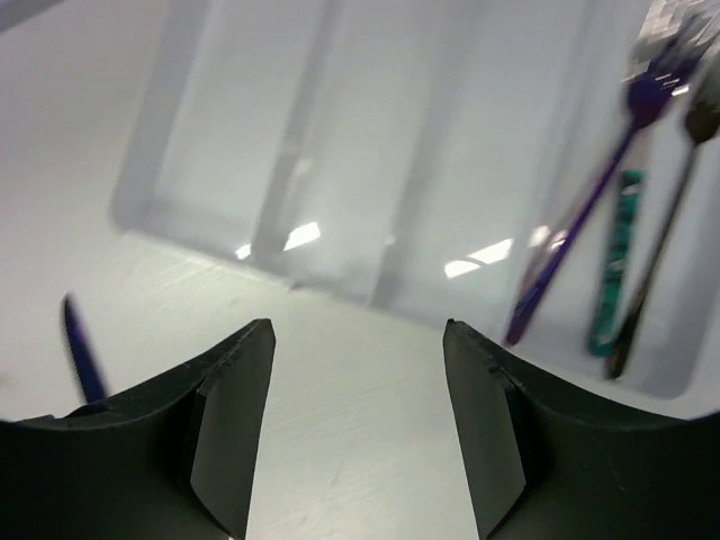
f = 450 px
Prompt: In this picture, how far from the camera is the spot at (426,500)?
1) 28.9 cm
2) 14.4 cm
3) 58.1 cm
Response: 1

Prompt: Tell me the distance from the viewpoint to the spot at (365,78).
1) 29.7 cm
2) 13.8 cm
3) 64.2 cm
Response: 1

Prompt: Pick the nearer of the spot at (34,360) and the spot at (484,320).
1) the spot at (484,320)
2) the spot at (34,360)
Response: 1

Prompt: What's the 3D distance the spot at (484,320) to the spot at (34,360)?
1) 113.8 cm
2) 61.7 cm
3) 33.5 cm
Response: 3

